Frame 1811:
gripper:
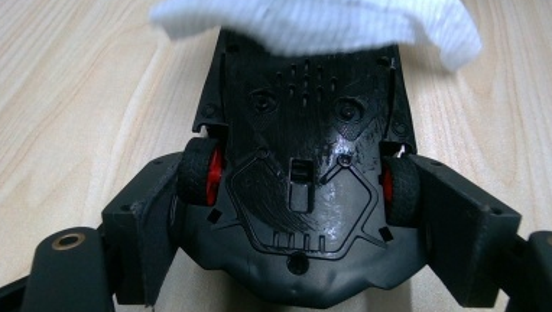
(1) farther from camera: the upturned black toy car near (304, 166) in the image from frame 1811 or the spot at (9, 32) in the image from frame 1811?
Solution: the spot at (9, 32) in the image from frame 1811
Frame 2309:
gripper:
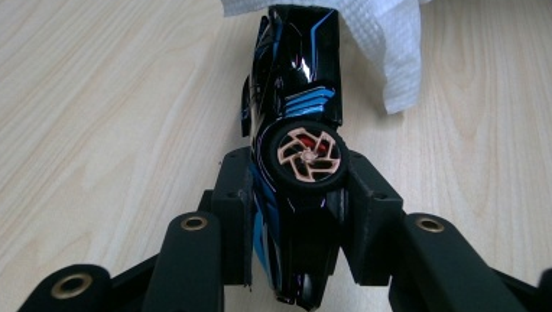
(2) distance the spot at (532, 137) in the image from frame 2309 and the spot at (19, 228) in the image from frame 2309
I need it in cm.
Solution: roughly 25.6 centimetres
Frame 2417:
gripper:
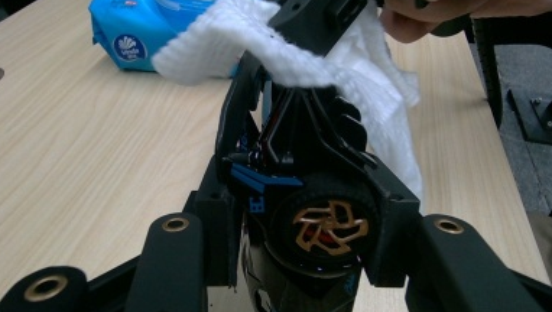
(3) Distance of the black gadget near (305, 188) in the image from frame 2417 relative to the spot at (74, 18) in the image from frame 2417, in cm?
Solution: roughly 48.0 centimetres
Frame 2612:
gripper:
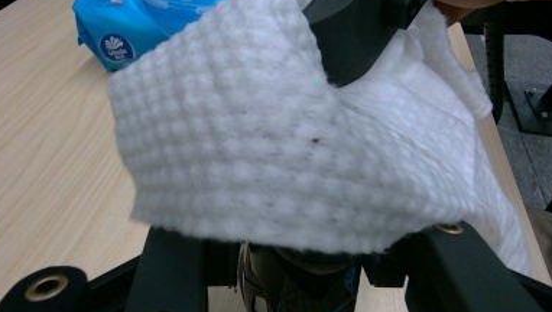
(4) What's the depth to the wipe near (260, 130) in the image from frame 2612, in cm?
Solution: roughly 4.7 centimetres
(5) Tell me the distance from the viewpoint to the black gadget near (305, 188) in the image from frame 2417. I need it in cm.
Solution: roughly 7.3 centimetres
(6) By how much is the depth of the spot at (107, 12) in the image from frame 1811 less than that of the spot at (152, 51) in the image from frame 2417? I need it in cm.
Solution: 12.0 centimetres
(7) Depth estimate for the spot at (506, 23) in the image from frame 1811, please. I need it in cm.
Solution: roughly 16.4 centimetres
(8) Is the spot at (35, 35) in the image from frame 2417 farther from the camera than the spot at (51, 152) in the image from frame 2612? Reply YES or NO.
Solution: YES
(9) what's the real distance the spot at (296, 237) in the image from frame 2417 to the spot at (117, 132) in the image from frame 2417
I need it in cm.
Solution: roughly 24.6 centimetres
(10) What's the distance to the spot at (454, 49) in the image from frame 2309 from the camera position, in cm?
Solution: roughly 20.3 centimetres
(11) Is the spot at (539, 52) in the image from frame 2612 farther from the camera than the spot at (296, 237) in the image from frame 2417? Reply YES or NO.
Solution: YES
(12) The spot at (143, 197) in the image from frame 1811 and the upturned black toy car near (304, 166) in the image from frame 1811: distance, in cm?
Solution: roughly 3.8 centimetres
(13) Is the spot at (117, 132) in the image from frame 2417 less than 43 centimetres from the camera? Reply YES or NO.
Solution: YES
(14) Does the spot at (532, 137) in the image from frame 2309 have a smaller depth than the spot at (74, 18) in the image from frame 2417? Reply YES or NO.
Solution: YES
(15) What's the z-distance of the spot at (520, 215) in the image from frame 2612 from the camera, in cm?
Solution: roughly 21.3 centimetres
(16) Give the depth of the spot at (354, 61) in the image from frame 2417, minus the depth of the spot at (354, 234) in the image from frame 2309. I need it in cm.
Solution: 4.2 centimetres
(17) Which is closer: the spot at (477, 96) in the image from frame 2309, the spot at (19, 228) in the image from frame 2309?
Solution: the spot at (19, 228) in the image from frame 2309
